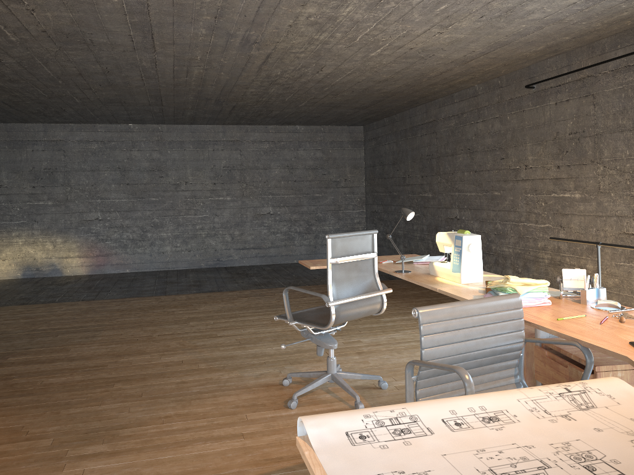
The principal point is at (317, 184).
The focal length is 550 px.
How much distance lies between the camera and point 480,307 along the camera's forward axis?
196 centimetres

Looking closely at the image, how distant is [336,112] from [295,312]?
556 centimetres

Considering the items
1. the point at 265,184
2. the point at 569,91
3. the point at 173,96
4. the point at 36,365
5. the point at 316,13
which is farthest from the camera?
the point at 265,184

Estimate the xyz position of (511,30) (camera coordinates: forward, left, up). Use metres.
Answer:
(4.38, -1.56, 1.24)

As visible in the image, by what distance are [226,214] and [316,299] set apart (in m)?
4.07

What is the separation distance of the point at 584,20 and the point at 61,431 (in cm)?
445

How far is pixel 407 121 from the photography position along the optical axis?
8.69 meters

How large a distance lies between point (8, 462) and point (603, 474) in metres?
2.69

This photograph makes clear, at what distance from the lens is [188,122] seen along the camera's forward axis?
9.57 meters

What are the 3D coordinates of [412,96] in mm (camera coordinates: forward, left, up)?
(7416, -1290, 1191)

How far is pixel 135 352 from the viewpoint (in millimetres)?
4377

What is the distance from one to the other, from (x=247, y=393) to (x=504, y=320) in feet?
6.53

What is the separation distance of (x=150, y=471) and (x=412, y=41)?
3.66 metres

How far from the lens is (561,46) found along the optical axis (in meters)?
4.91

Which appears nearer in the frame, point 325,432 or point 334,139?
point 325,432

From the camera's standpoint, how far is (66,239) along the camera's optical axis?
366 inches

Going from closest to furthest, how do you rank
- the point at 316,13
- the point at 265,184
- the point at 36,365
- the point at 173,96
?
the point at 316,13, the point at 36,365, the point at 173,96, the point at 265,184

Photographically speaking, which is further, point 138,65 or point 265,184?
point 265,184

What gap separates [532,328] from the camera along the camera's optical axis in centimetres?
266

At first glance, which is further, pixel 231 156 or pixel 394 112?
pixel 231 156

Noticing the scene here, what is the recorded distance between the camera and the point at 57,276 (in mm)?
9214

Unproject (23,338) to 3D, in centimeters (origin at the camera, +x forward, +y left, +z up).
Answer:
(492, 264, -139)

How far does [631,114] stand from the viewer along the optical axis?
14.5 ft
